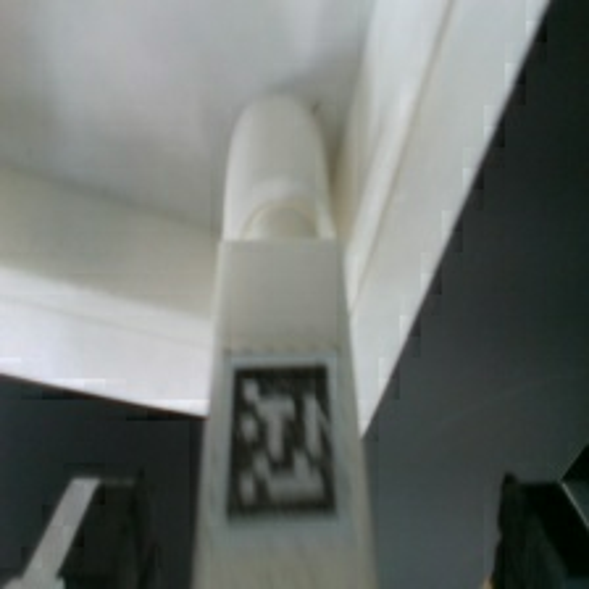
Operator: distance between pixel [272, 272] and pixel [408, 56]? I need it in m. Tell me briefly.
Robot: 0.044 metres
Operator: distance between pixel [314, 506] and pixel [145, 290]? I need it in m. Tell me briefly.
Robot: 0.075 metres
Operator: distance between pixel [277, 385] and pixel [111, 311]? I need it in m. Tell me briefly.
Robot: 0.067 metres
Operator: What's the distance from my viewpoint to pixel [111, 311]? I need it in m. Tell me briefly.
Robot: Somewhere near 0.126 metres.
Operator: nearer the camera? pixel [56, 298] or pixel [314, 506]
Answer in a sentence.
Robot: It's pixel [314, 506].
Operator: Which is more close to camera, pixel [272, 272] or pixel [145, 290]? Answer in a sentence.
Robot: Pixel [272, 272] is nearer the lens.
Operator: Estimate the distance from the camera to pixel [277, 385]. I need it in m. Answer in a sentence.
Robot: That's 0.085 metres.
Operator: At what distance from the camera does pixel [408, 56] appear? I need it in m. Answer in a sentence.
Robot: I'd say 0.099 metres.
